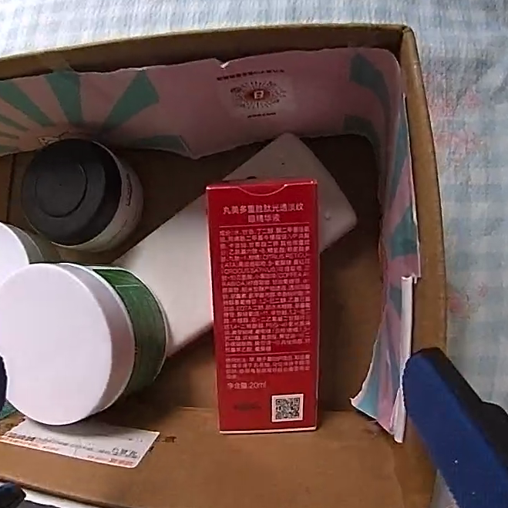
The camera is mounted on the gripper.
Q1. Would the white lid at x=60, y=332 mostly fit inside a crop of the image's right half?
A1. no

Q2. Cropping away the half of the image with the white lid, which half would be kept, left or right?
A2. right

